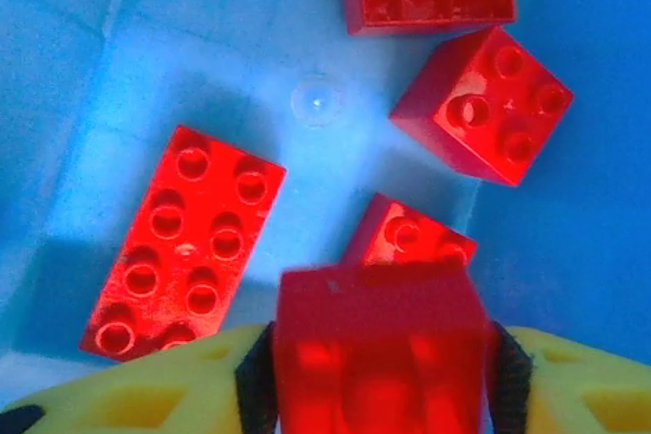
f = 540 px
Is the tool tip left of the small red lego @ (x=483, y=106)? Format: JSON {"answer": true}
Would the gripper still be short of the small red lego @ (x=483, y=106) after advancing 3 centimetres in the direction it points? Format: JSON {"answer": true}
